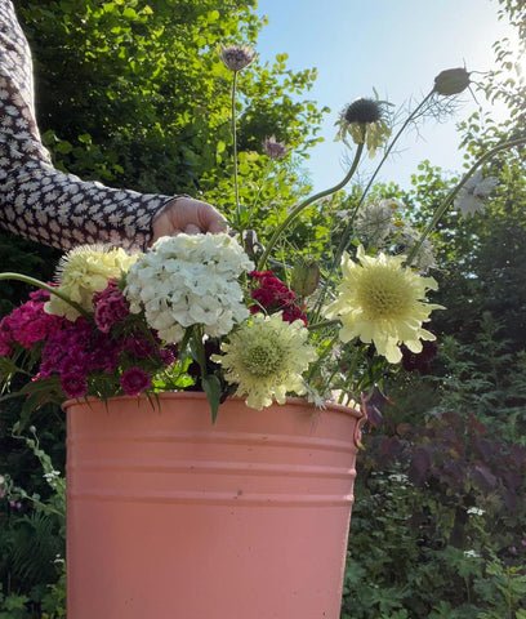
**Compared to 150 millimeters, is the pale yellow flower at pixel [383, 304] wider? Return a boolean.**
False

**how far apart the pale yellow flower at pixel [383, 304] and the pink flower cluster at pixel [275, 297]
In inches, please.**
3.5 inches.

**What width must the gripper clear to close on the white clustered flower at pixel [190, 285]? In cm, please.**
8.6 centimeters.

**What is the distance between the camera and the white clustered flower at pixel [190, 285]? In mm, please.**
712 millimeters.

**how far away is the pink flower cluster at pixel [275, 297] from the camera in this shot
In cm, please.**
79.4 centimeters.

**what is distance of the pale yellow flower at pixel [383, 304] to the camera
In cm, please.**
74.2 centimeters.

